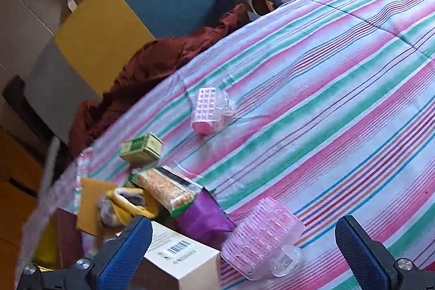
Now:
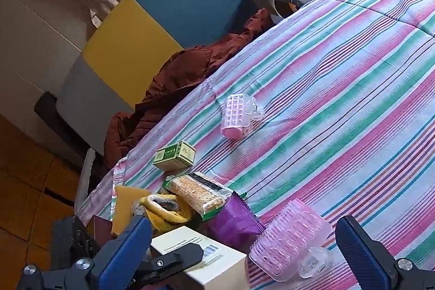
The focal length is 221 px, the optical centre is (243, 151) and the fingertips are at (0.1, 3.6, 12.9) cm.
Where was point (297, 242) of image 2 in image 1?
[270, 241]
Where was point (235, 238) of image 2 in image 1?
[205, 235]
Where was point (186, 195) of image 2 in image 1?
[154, 189]
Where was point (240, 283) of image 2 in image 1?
[212, 281]
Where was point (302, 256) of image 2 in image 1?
[274, 255]
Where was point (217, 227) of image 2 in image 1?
[187, 224]
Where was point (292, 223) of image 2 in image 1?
[265, 222]
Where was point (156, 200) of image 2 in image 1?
[123, 193]
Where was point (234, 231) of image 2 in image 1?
[204, 228]
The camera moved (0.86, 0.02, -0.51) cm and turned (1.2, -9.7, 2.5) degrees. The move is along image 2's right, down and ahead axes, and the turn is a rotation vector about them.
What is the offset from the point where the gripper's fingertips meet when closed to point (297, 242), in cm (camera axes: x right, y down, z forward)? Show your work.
Match in image 1: (270, 241)
Lens distortion: too large to triangulate
Depth by eye: about 16.1 cm
Right of the camera: about 4.3 cm
Down from the camera: about 7.2 cm
From the fingertips = (right, down, depth) - fingertips = (4.3, 7.2, 16.1) - (0.1, 3.6, 12.9) = (4.2, 3.6, 3.2) cm
Would closing now pinch that exact spot? no
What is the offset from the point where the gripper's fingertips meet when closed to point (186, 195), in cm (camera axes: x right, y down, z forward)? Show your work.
Match in image 1: (154, 189)
Lens distortion: too large to triangulate
Depth by eye: about 24.8 cm
Right of the camera: about -6.6 cm
Down from the camera: about 5.1 cm
From the fingertips = (right, down, depth) - fingertips = (-6.6, 5.1, 24.8) - (0.1, 3.6, 12.9) = (-6.7, 1.5, 11.9) cm
Would closing now pinch that exact spot? no
